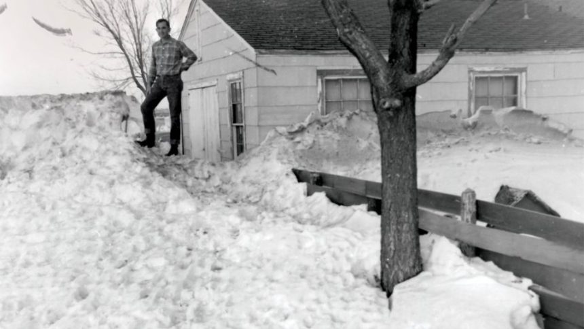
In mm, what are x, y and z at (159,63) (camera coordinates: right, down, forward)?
(-2514, -1909, 9562)

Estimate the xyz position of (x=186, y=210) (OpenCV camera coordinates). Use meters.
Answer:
(-1.48, 0.64, 7.07)

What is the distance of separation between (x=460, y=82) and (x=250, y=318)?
9423mm

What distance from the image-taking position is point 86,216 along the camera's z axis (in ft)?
21.6

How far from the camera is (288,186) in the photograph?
809 centimetres

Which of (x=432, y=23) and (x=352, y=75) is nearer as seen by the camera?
(x=352, y=75)

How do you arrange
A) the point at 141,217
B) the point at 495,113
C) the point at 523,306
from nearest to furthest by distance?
the point at 523,306, the point at 141,217, the point at 495,113

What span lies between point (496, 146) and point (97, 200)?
7169 millimetres

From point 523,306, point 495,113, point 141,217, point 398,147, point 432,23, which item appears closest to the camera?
point 523,306

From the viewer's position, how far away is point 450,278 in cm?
473

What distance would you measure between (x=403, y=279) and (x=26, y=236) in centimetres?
444

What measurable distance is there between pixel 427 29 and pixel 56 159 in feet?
32.2

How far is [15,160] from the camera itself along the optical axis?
7910 mm

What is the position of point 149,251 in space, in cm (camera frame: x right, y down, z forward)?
(-164, 99, 579)

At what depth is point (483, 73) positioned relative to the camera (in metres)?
12.3

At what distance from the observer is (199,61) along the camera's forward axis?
14.1 m

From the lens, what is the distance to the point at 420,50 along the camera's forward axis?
11945 mm

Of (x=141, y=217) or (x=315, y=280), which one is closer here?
(x=315, y=280)

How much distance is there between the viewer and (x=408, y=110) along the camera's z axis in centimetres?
494

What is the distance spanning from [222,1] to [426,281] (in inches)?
431

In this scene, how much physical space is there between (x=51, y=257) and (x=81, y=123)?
3.47 m

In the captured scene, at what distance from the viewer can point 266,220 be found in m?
6.76

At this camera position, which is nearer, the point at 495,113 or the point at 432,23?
the point at 495,113
